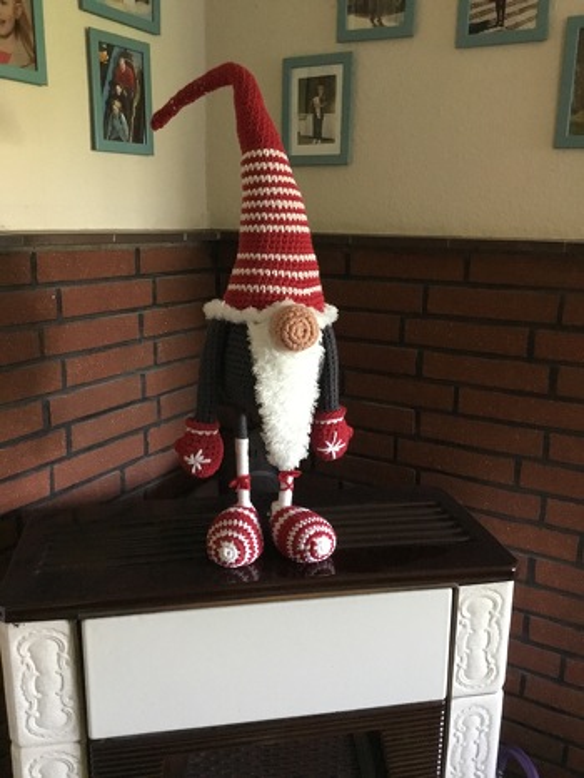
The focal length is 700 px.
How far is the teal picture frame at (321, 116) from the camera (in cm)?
150.3
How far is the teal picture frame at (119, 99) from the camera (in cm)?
141.8
